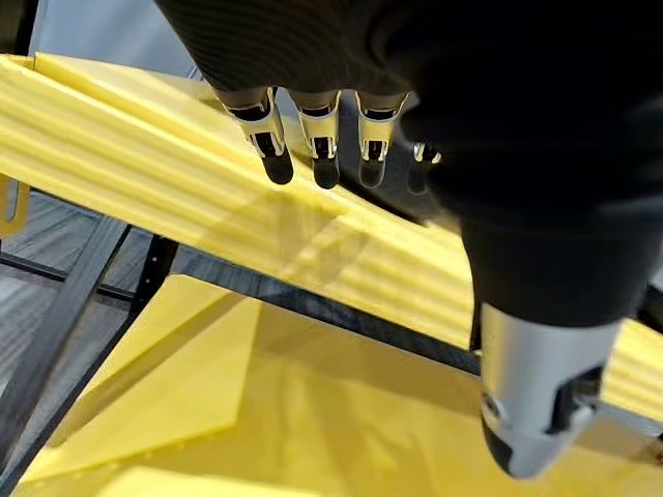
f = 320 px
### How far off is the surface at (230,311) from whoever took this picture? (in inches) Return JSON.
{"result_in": 19.0}

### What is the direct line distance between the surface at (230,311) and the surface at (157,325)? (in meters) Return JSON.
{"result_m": 0.100}

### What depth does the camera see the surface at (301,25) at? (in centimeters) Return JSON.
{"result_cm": 6.7}

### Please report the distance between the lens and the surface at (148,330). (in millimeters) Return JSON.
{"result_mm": 393}

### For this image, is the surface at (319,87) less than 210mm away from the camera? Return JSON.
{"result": true}

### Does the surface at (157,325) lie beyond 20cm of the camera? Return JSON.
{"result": true}

